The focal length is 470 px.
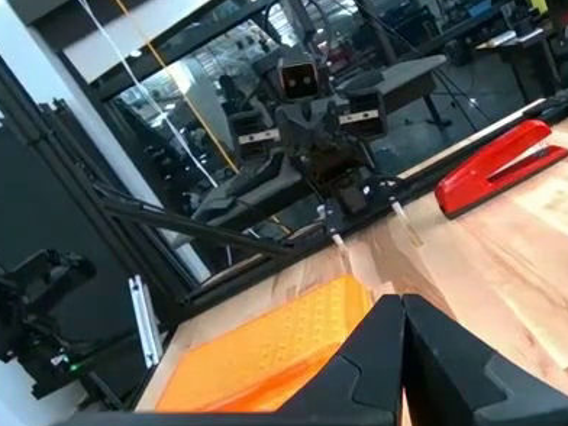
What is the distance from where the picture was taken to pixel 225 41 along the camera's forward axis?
369.8cm

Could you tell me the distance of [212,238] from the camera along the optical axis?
77.2 centimetres

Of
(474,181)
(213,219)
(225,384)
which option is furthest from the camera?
(213,219)

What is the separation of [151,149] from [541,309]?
3.802 meters

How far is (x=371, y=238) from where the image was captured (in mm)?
677

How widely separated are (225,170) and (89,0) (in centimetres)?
149.4

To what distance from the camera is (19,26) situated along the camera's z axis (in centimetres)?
356.2

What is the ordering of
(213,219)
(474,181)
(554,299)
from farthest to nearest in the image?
(213,219)
(474,181)
(554,299)

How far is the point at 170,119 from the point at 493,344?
3726 mm

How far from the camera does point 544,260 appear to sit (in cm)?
39.9

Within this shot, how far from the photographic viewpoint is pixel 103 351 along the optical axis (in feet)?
2.781

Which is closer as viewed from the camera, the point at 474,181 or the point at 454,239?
the point at 454,239

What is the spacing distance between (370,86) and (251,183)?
671mm

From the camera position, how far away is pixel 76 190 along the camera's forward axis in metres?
0.754

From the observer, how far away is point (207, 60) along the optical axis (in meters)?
3.737

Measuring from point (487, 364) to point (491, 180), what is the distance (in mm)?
570

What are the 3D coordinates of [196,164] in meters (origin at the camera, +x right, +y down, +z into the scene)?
(-0.669, -0.379, 3.882)

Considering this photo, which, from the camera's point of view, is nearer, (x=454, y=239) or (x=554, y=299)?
(x=554, y=299)

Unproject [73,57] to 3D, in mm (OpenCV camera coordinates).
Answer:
(-1501, -1125, 3725)

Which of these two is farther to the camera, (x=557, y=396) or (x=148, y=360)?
(x=148, y=360)

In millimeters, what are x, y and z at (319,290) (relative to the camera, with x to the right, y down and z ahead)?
(36, 77, 462)

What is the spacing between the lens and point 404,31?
11.691ft

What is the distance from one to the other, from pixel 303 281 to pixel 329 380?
618mm
